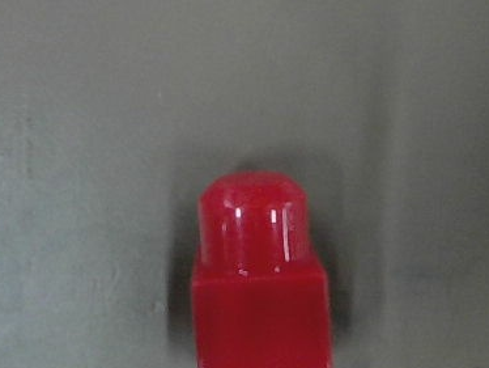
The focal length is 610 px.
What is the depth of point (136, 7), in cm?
15.7
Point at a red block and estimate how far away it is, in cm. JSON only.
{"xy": [262, 304], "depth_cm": 13.8}
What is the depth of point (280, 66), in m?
0.160
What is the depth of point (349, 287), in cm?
17.0
